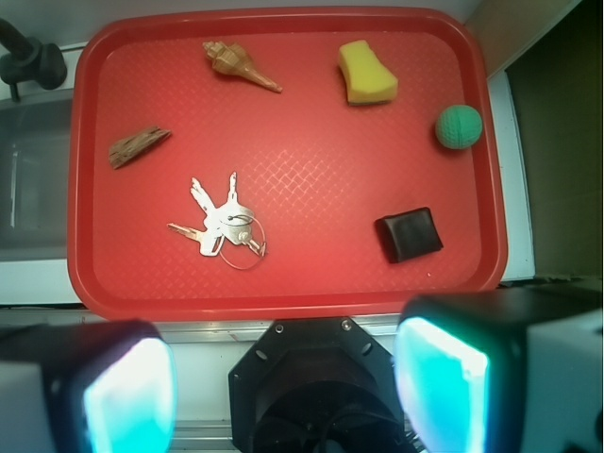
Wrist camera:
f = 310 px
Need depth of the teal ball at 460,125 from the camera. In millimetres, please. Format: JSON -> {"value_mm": 270}
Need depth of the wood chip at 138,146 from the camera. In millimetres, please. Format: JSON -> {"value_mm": 289}
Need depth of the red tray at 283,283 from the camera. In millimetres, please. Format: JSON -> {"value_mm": 292}
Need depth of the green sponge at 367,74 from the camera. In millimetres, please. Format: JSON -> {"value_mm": 278}
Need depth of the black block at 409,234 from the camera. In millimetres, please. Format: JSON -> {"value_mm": 271}
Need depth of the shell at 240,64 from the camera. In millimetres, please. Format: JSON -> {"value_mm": 289}
